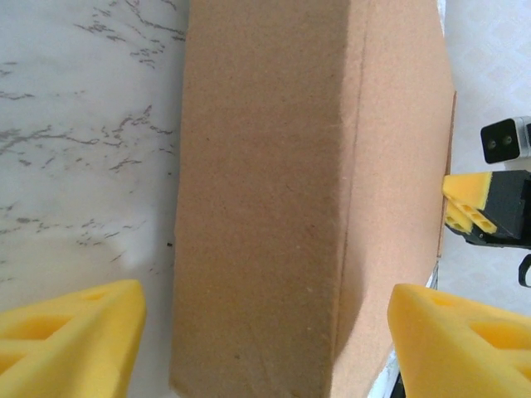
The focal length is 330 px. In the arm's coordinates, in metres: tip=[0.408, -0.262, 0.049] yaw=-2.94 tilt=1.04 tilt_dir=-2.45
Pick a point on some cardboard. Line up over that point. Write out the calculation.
Cardboard: at (318, 103)
Going straight down, the gripper lands at: (267, 298)
Gap right in the image ≈ -0.004 m
Gap up in the image ≈ 0.054 m
Image right, in the arm's axes = (cos(yaw), sin(yaw)) = (cos(-2.94), sin(-2.94)) = (-0.980, -0.200)
Image up, in the arm's axes = (-sin(yaw), cos(yaw)) = (0.200, -0.980)
Move = gap right * image right + gap up * image up = -0.004 * (-0.980, -0.200) + 0.054 * (0.200, -0.980) = (0.015, -0.052) m
Goal = tip + move = (0.408, -0.262) + (0.015, -0.052) = (0.423, -0.314) m
Length of the move = sqrt(0.015^2 + (-0.052)^2) = 0.054 m
Lined up to begin with (within 0.02 m)? 0.054 >= 0.02, so no
